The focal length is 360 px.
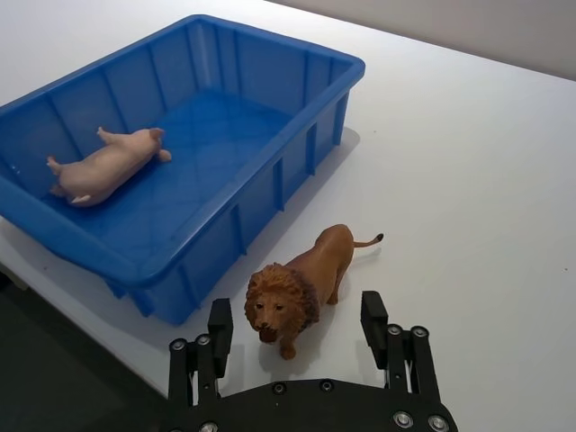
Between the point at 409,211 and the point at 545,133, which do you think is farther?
the point at 545,133

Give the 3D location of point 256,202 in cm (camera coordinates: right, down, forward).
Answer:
(-1.9, -0.9, 22.4)

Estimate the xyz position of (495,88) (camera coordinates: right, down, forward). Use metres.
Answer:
(0.229, -0.140, 0.384)

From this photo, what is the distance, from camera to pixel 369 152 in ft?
1.032

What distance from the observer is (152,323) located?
209 mm

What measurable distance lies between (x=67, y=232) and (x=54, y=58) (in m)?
0.363

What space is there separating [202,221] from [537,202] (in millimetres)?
261

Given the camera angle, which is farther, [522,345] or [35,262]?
[35,262]

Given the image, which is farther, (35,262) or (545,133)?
(545,133)

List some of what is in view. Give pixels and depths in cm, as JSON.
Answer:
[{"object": "pink pig doll", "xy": [108, 166], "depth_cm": 25.1}, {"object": "tan lion doll", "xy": [302, 278], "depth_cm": 16.1}, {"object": "blue box", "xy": [288, 171], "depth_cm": 24.8}]

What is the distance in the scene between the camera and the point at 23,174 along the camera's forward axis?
24.4 centimetres

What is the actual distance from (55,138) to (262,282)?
20.6 centimetres

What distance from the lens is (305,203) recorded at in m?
0.273

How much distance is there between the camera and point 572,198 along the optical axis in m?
0.278

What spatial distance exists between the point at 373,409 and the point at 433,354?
0.377ft

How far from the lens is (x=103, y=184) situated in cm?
24.6

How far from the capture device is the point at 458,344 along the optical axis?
8.01 inches

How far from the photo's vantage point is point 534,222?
0.862 feet
